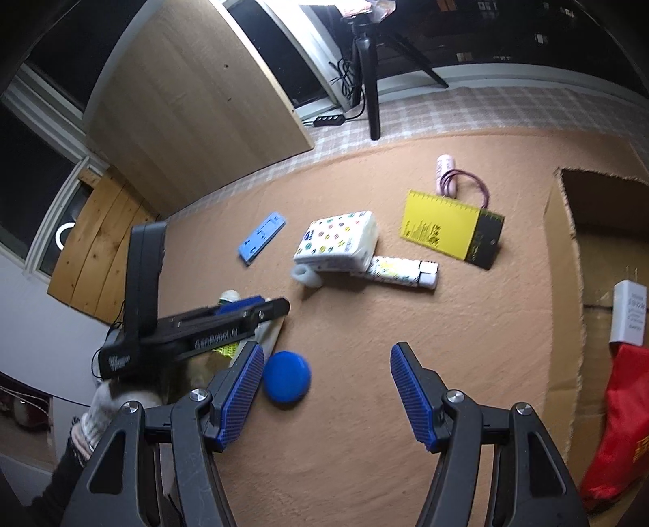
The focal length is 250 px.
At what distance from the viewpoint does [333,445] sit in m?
0.183

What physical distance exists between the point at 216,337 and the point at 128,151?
0.630 metres

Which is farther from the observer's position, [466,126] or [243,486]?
[466,126]

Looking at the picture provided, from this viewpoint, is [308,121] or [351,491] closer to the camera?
[351,491]

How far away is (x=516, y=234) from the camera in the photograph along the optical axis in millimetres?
173

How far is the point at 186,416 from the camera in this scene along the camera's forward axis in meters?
0.060

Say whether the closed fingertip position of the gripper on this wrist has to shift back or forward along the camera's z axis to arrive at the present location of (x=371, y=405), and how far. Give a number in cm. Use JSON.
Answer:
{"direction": "forward", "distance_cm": 5.5}

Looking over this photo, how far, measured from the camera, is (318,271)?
266mm

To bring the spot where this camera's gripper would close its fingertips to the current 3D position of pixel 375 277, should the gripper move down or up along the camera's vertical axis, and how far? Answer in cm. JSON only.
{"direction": "up", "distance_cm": 4.0}

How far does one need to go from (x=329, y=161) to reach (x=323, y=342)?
0.826ft

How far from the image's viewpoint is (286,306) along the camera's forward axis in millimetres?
243

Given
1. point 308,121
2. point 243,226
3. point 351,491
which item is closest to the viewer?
point 351,491

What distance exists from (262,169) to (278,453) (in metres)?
0.460

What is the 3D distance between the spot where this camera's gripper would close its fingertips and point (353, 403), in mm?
94

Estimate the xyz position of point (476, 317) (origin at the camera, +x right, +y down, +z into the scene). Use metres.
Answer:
(0.118, 0.028, 0.171)

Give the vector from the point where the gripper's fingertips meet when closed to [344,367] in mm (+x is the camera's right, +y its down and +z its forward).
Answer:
(15, 39, 80)

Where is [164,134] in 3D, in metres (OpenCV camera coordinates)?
(-0.345, -0.315, 0.384)

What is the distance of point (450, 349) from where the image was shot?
0.564 ft

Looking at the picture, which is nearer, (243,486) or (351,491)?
(351,491)

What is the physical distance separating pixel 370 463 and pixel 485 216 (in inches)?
8.93

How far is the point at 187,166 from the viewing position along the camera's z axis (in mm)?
457

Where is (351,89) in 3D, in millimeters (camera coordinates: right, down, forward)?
(43, -330, 336)

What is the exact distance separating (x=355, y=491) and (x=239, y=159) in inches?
20.93

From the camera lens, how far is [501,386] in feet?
0.457

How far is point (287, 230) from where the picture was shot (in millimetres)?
318

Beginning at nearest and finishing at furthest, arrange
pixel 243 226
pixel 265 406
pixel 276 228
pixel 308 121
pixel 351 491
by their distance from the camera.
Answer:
pixel 351 491
pixel 265 406
pixel 276 228
pixel 243 226
pixel 308 121

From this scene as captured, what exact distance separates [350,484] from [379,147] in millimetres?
383
